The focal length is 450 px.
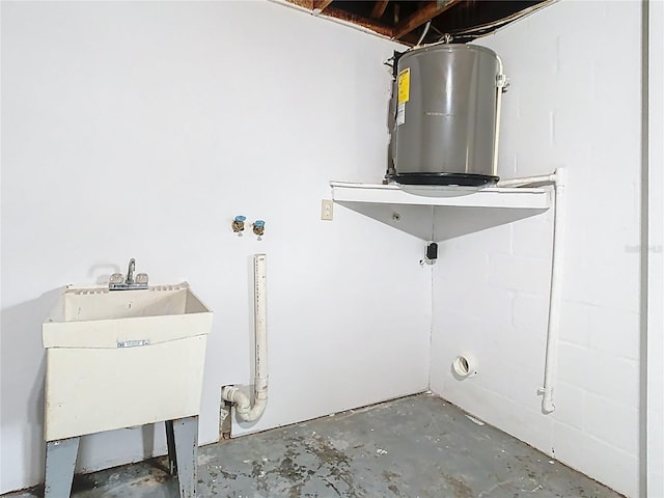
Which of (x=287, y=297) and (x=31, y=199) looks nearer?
(x=31, y=199)

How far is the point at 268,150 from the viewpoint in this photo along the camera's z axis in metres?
2.14

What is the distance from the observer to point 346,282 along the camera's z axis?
2420mm

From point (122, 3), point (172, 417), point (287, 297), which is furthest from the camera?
point (287, 297)

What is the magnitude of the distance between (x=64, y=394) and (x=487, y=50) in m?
2.08

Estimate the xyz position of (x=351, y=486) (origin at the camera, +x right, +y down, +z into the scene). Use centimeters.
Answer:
(8, 95, 180)

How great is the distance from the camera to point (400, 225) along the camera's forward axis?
2600mm

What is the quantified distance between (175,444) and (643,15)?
7.68ft

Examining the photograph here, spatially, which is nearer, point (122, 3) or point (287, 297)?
point (122, 3)

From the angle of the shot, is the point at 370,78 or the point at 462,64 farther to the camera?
the point at 370,78

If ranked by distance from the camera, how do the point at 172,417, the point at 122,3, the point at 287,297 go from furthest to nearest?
the point at 287,297
the point at 122,3
the point at 172,417

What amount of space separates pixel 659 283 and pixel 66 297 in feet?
7.19

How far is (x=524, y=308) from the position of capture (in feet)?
7.19

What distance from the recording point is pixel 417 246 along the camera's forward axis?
8.80ft

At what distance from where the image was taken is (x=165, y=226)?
193 cm

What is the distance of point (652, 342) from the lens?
166 centimetres

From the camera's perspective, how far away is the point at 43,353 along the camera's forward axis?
1743mm

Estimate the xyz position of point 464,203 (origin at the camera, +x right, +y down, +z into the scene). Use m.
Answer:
(0.62, -0.21, 2.10)

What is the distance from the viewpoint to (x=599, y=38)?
186 centimetres

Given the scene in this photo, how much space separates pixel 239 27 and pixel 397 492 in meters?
2.12

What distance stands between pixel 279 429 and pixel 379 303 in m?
0.85

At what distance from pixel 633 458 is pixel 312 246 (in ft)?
5.34

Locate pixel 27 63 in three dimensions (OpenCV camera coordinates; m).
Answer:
(-1.13, -0.69, 1.66)
